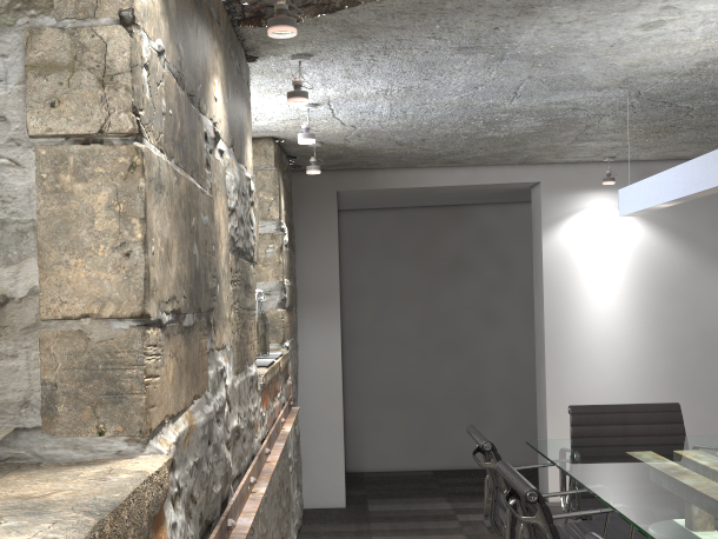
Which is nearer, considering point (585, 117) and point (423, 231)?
point (585, 117)

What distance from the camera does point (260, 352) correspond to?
457 centimetres

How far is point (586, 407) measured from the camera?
4.47 metres

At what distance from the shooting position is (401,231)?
8011 mm

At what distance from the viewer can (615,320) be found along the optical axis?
21.8 ft

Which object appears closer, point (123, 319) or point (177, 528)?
point (123, 319)

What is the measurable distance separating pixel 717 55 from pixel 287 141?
7.68 feet

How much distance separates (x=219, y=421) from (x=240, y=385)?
22.9 inches

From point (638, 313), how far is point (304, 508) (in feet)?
8.06

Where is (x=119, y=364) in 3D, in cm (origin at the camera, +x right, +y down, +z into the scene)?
(-37, 14, 158)

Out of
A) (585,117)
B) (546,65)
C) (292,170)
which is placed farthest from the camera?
(292,170)

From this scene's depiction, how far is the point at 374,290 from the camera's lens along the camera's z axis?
26.2ft

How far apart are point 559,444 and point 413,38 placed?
177 cm

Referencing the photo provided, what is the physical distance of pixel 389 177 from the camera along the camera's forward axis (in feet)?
21.8

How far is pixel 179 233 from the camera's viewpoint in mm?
1904

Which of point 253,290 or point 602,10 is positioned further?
point 253,290

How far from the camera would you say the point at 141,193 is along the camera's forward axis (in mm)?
1579

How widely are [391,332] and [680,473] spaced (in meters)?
4.62

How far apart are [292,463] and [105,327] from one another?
3.88 metres

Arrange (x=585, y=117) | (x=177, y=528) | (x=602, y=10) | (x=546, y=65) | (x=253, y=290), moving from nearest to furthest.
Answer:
1. (x=177, y=528)
2. (x=602, y=10)
3. (x=253, y=290)
4. (x=546, y=65)
5. (x=585, y=117)

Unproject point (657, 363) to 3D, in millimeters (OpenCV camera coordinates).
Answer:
(1890, 594, 6641)

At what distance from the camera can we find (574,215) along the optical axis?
666cm

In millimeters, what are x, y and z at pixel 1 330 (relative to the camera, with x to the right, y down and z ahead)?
(-543, 92, 1573)
